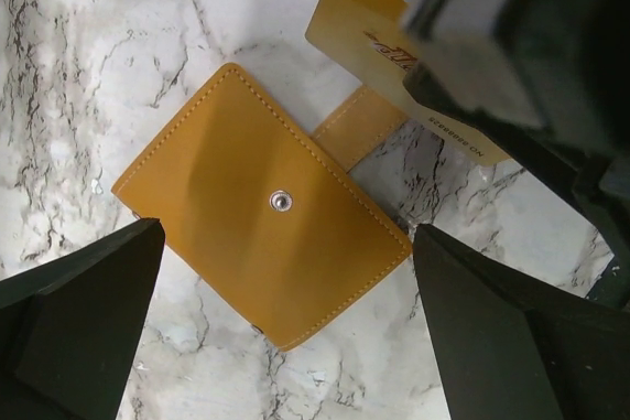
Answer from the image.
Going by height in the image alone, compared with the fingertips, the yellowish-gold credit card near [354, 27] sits higher.
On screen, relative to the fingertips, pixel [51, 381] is lower.
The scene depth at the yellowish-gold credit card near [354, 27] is 13.3cm.
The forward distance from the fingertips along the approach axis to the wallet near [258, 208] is 2.4cm.
